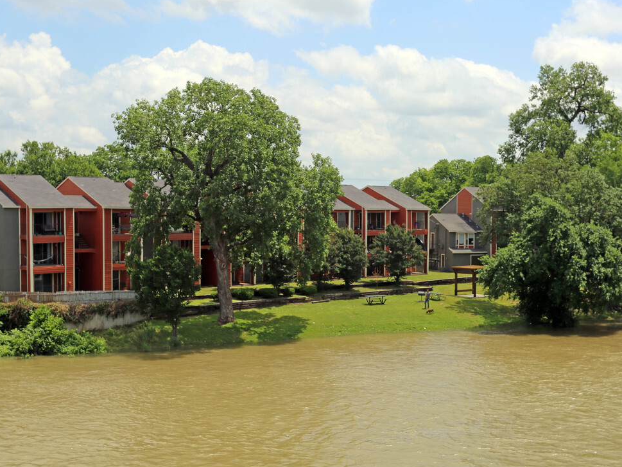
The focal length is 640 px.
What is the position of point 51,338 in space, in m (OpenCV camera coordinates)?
(-15.88, 6.41, 39.28)

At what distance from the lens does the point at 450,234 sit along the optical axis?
3092 inches

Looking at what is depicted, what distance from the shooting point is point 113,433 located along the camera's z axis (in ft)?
81.7

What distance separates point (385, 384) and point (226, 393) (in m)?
7.98

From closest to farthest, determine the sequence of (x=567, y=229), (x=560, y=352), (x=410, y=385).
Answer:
(x=410, y=385), (x=560, y=352), (x=567, y=229)

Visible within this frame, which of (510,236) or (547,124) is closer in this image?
(510,236)

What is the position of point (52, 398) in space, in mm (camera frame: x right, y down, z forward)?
(-11910, 7616, 29604)

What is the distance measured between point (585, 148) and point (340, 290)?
123 feet

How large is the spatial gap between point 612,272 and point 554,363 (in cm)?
1255

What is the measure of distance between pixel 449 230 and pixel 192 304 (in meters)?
39.4

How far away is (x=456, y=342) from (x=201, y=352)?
56.8 ft

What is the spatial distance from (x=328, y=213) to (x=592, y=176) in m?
23.7

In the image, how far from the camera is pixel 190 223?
45.7 m

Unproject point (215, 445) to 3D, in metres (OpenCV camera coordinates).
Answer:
(-3.49, 7.79, 23.47)

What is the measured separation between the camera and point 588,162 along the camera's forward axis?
7606 cm

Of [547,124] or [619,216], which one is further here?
[547,124]

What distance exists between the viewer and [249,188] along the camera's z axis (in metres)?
44.2

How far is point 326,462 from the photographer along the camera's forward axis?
21.7 metres

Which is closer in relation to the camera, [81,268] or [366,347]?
[366,347]

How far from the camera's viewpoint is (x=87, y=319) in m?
41.6

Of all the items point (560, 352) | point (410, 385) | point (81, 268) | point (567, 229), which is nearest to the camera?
point (410, 385)

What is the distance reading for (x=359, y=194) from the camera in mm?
76659

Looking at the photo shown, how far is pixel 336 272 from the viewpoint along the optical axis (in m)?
59.1
